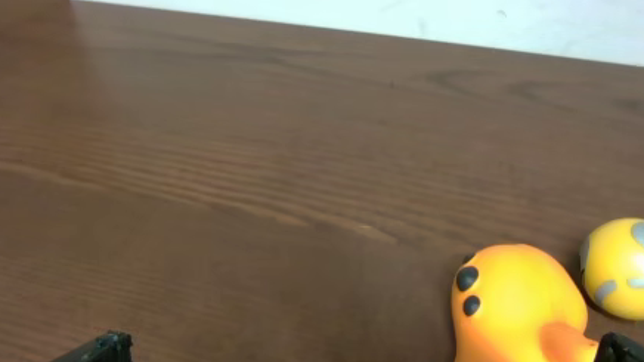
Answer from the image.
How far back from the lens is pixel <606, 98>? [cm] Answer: Somewhere near 47.6 cm.
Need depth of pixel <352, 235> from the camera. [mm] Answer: 331 mm from the camera.
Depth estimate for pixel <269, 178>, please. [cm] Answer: Roughly 38.1 cm from the viewpoint.
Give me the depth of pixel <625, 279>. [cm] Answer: I'd estimate 24.2 cm.
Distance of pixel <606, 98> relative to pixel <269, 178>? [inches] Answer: Around 14.1 in.
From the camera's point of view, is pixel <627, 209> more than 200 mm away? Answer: Yep
